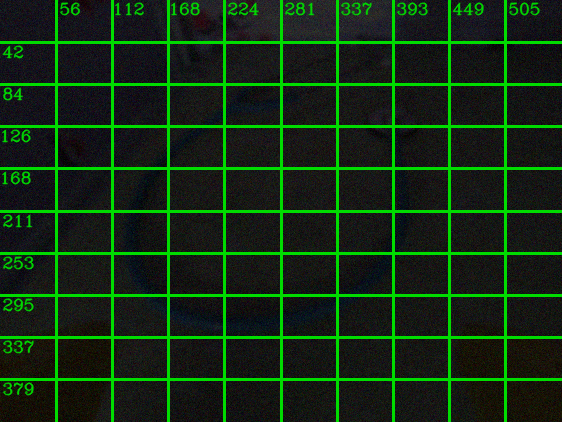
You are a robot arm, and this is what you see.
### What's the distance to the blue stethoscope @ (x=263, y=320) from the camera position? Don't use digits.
Nineteen centimetres

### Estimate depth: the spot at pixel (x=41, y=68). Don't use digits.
Thirty-two centimetres

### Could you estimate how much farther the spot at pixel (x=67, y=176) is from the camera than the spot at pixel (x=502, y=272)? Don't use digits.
Fifteen centimetres

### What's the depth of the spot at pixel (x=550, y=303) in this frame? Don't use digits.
Nineteen centimetres

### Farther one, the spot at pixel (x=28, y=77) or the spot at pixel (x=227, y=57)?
The spot at pixel (x=227, y=57)

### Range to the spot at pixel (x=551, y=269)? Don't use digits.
Twenty centimetres

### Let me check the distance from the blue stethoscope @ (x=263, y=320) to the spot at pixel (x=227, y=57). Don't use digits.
Thirty-six centimetres

